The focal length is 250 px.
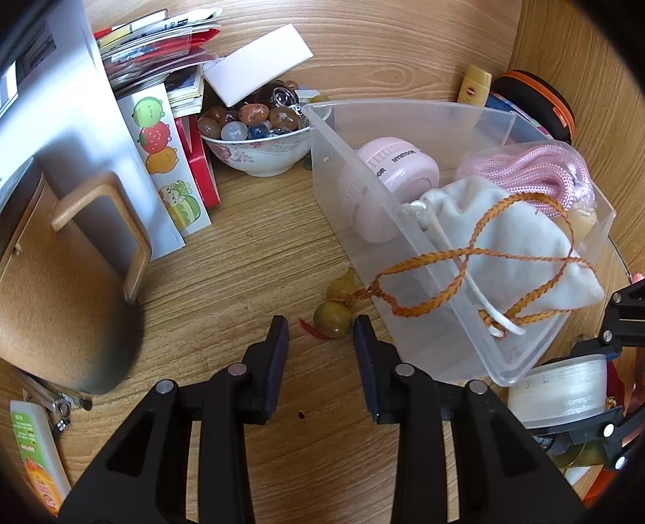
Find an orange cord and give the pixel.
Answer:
(444,258)

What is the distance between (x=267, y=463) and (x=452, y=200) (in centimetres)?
14.9

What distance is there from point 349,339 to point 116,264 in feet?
0.469

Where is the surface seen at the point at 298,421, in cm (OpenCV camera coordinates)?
(-1.2, 7.9, 10.2)

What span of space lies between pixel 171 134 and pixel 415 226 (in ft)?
0.426

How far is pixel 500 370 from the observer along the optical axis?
0.048 metres

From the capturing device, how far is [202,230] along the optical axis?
0.166 metres

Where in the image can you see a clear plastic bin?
(351, 194)

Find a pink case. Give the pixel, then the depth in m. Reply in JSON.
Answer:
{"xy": [397, 165], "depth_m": 0.113}

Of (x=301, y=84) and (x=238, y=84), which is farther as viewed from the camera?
(x=301, y=84)

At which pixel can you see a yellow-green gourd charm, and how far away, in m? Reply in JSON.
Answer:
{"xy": [333, 317], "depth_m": 0.120}

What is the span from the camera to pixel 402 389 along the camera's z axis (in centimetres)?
6.9

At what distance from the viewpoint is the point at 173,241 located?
14.9 centimetres

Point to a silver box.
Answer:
(61, 101)

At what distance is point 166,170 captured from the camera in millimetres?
117

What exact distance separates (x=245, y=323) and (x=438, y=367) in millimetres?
101

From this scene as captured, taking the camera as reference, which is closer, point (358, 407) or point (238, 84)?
point (358, 407)

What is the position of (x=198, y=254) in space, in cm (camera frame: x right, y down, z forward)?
(-8.4, -0.4, 15.4)

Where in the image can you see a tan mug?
[53,282]

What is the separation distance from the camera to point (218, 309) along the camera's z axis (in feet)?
0.437

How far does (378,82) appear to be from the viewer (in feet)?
0.787

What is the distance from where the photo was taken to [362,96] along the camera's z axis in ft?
0.817

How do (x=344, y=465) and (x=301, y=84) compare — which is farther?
(x=301, y=84)
